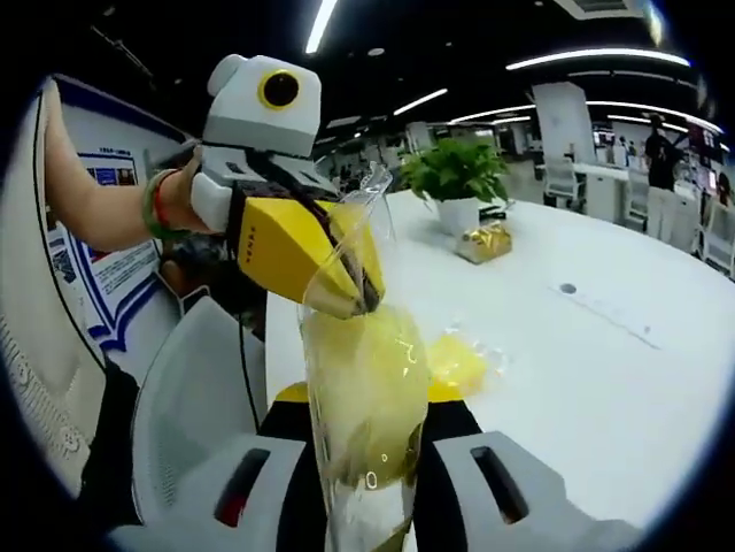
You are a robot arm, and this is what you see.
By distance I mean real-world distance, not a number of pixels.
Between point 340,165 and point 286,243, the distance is 225 inches.
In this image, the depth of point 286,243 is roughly 3 inches.
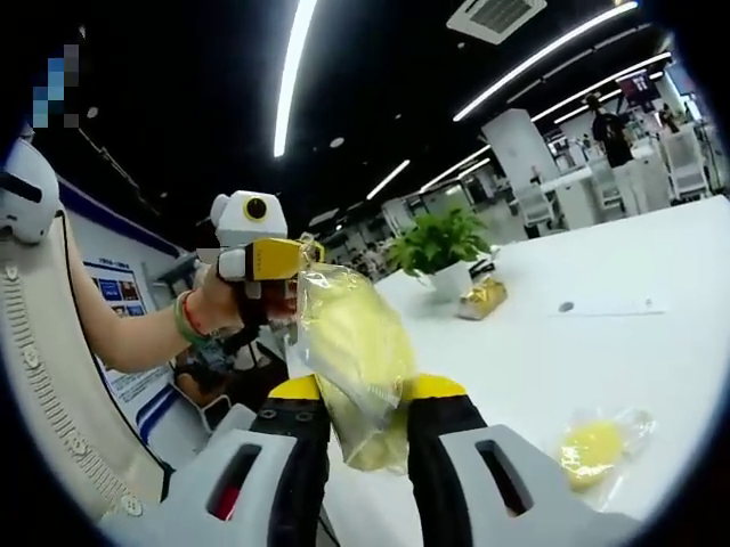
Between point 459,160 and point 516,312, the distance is 211 inches.
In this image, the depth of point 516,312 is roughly 20 inches.
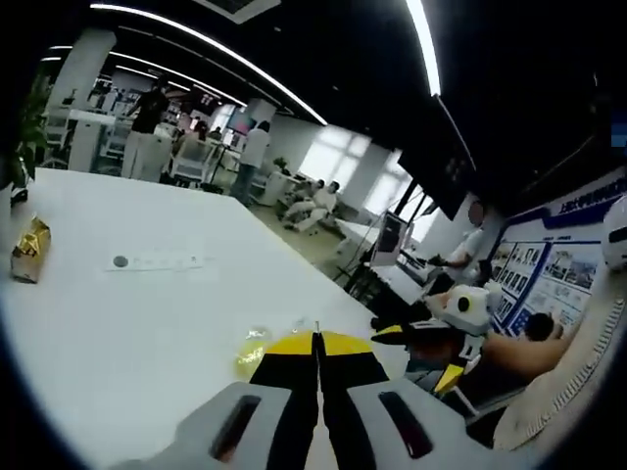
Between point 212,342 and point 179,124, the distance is 134 inches.
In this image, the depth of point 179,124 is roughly 92 inches.
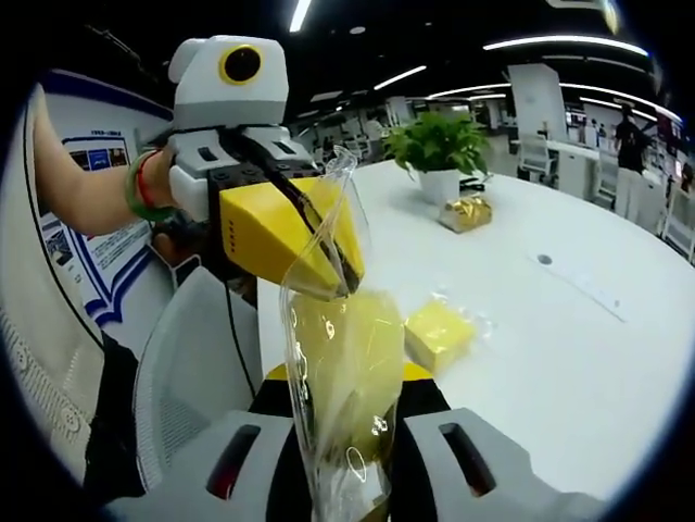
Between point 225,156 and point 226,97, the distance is 2 inches.
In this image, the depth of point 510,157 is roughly 134 inches.
